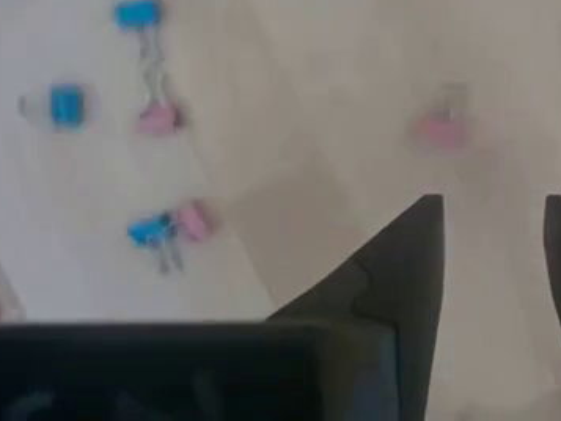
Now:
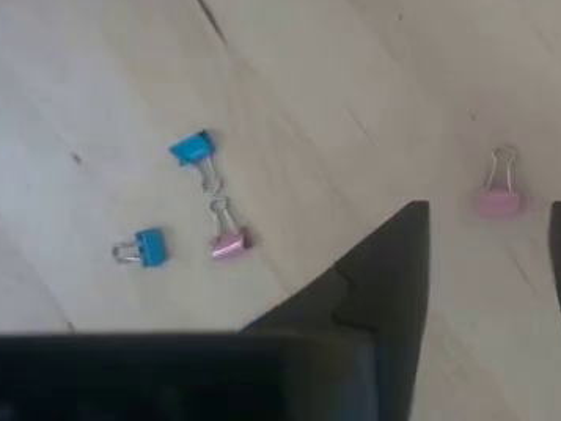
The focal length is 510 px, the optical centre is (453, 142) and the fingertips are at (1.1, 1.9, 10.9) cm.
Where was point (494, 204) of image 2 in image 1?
[437, 133]
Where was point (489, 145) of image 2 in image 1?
[442, 78]
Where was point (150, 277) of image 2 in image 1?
[59, 139]
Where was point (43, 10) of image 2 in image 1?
out of view
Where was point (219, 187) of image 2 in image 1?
[158, 59]
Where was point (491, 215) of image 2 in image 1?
[432, 143]
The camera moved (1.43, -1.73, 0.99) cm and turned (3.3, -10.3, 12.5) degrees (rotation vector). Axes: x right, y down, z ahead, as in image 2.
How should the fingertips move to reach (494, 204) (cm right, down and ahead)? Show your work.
Same point in image 1: (437, 133)
Lens distortion: small
With the camera's turn undone = (437, 133) rotated by (-3.3, 10.3, -12.5) degrees = (530, 156)
Shift in y = 156 - 204 = -48 px
Pixels from centre = 156 - 142 = 14 px
Depth = (focal length * move down - pixels from centre * move ahead) / shift = (510 * (-1.73) - 14 * 0.99) / (-48) = (-882.3 - 13.86) / (-48) = -896.16 / (-48) = 18.7 cm
Right of the camera = (x - centre x) * depth / focal length = (494 - 453) * 18.7 / 510 = 1.5 cm
Down from the camera = (y - centre y) * depth / focal length = (204 - 142) * 18.7 / 510 = 2.3 cm
Offset = (right, down, depth) - fingertips = (1.5, 2.3, 18.7) - (1.1, 1.9, 10.9) = (0.4, 0.4, 7.8) cm
Between the fingers? no
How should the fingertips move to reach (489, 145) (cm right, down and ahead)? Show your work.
Same point in image 1: (442, 78)
Lens distortion: small
With the camera's turn undone = (442, 78) rotated by (-3.3, 10.3, -12.5) degrees = (523, 101)
Shift in y = 101 - 145 = -44 px
Pixels from centre = 101 - 142 = -41 px
Depth = (focal length * move down - pixels from centre * move ahead) / shift = (510 * (-1.73) - (-41) * 0.99) / (-44) = (-882.3 - (-40.59)) / (-44) = -841.71 / (-44) = 19.1 cm
Right of the camera = (x - centre x) * depth / focal length = (489 - 453) * 19.1 / 510 = 1.3 cm
Down from the camera = (y - centre y) * depth / focal length = (145 - 142) * 19.1 / 510 = 0.1 cm
Offset = (right, down, depth) - fingertips = (1.3, 0.1, 19.1) - (1.1, 1.9, 10.9) = (0.2, -1.8, 8.2) cm
Between the fingers? no
